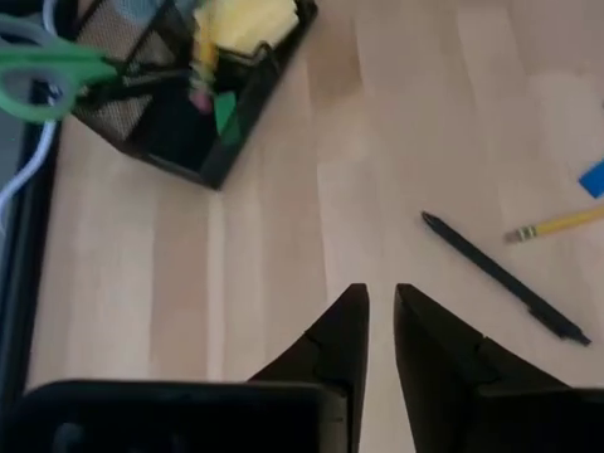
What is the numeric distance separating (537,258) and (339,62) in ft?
0.789

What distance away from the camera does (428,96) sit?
34.4 centimetres

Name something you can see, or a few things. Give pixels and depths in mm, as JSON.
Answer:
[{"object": "pen", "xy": [503, 277], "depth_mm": 280}, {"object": "green-handled scissors", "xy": [13, 68], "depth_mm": 255}]

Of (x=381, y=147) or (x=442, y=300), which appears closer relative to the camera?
(x=442, y=300)

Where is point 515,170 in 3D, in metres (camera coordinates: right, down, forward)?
(0.169, -0.044, 0.307)

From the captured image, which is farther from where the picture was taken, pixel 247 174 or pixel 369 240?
pixel 247 174

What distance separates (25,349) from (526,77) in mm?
466

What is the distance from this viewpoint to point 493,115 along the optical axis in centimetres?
32.5

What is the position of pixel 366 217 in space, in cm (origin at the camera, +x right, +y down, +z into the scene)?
(5.2, -0.7, 32.1)

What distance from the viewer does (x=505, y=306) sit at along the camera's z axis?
278mm

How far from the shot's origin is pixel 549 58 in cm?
33.1

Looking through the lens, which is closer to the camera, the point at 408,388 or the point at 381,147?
the point at 408,388

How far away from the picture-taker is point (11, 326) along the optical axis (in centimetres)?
33.8

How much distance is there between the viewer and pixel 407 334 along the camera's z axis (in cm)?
8.5

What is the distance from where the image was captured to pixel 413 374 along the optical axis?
82 mm

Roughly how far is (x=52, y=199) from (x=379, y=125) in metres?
0.298

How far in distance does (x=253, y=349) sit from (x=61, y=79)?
0.726 feet

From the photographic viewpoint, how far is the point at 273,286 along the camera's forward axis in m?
0.319
